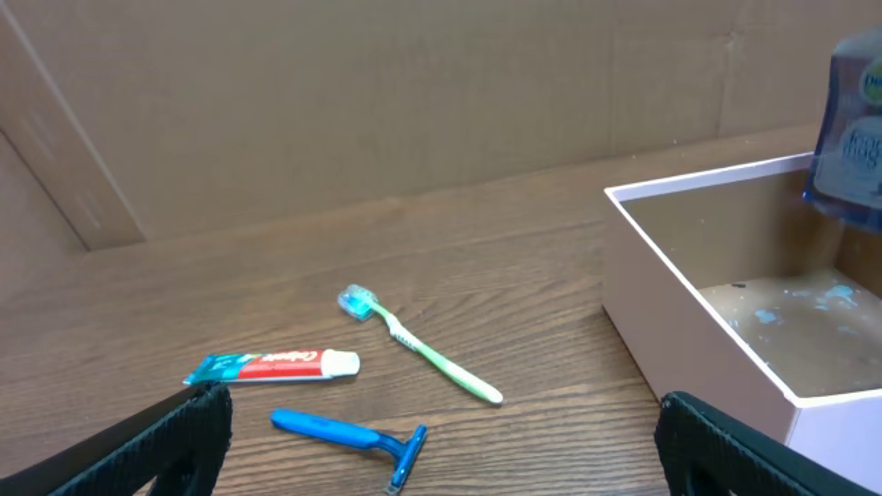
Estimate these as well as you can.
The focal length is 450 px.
In the plane at right angles to the fingers, the tool must move to align with the small blue-labelled bottle @ (853, 131) by 215 millimetres right and 26 millimetres up.
